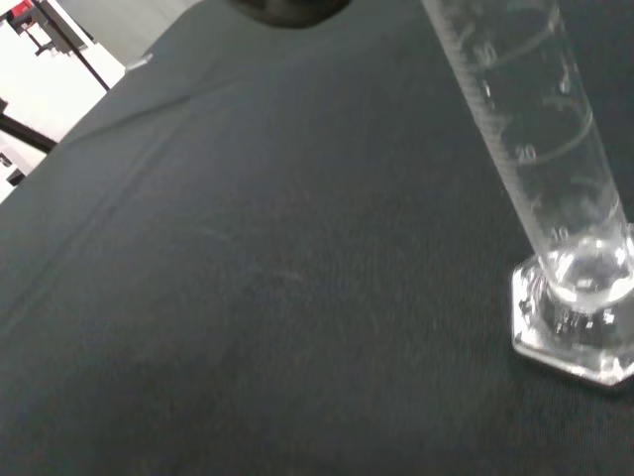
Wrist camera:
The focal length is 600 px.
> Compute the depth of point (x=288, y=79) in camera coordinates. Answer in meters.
It's about 0.49 m away.
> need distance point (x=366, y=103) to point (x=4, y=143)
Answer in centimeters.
That's roughly 308 cm.
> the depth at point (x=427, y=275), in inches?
The depth is 10 in.
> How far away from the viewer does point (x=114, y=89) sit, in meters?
Estimated at 0.80 m.
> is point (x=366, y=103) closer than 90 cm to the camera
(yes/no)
Yes
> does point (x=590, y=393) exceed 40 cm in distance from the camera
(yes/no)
No
